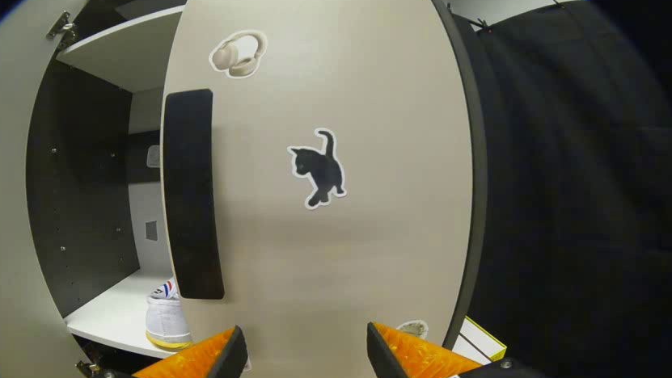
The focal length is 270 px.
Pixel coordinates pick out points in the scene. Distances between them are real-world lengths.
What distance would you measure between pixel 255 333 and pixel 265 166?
0.564ft

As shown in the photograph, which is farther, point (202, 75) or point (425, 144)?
point (425, 144)

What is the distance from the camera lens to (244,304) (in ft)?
0.62

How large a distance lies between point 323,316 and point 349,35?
28.7 centimetres

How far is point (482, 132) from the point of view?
0.710 feet

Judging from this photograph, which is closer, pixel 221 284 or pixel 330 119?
pixel 221 284

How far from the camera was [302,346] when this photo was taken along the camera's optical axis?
0.20 meters

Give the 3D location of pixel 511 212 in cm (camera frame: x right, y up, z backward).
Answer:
(66.7, -8.0, -80.0)

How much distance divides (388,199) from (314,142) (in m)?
0.08

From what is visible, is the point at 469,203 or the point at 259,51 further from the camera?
the point at 469,203

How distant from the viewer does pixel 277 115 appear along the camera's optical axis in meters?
0.18

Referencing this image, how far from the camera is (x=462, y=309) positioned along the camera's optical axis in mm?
226

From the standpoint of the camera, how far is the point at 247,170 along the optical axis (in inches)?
7.19

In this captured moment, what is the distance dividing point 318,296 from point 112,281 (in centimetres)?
48.4

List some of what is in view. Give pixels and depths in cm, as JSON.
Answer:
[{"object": "headphone sticker", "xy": [238, 54], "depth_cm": 17.5}, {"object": "shoe cabinet", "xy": [92, 170], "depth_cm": 32.9}, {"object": "black cat sticker", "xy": [319, 170], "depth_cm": 19.3}]

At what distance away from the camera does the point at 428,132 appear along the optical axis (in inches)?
8.23

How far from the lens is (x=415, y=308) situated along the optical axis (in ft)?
0.71

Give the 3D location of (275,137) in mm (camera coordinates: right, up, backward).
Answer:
(-45, 44, -186)
